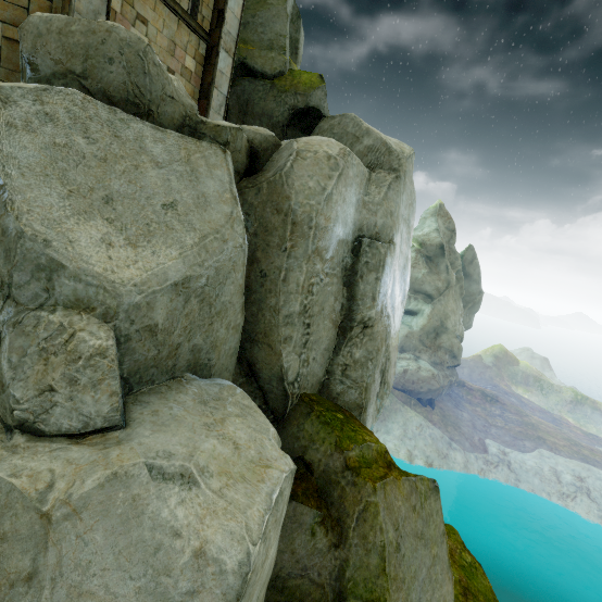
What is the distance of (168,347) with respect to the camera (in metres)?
5.56

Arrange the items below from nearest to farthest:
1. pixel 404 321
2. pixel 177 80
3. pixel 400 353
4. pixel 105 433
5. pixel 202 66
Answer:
1. pixel 105 433
2. pixel 177 80
3. pixel 202 66
4. pixel 400 353
5. pixel 404 321

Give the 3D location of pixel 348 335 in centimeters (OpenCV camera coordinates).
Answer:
(136, 100, 1014)

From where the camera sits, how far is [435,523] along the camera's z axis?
27.6 ft

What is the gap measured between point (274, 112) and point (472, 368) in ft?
228

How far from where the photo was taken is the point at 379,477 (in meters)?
7.57

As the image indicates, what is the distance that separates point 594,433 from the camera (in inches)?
2285

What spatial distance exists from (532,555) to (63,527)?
43161 millimetres

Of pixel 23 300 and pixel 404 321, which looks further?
pixel 404 321

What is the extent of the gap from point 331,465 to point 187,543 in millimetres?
4633

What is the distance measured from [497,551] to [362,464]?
35.7 metres

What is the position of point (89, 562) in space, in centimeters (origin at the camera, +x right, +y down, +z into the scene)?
(-211, 261, 336)

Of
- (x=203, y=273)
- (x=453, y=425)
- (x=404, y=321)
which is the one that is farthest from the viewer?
(x=404, y=321)

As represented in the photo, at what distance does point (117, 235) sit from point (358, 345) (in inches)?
289

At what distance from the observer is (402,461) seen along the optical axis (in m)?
40.2

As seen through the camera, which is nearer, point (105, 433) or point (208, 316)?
point (105, 433)

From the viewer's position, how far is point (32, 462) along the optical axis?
367 cm

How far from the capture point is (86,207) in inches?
194

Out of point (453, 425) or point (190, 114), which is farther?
point (453, 425)

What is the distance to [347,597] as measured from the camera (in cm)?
654

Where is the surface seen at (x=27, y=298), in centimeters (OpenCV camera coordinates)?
(-348, -3, 431)

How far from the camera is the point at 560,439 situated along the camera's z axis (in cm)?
4820

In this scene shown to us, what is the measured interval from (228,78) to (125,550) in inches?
475
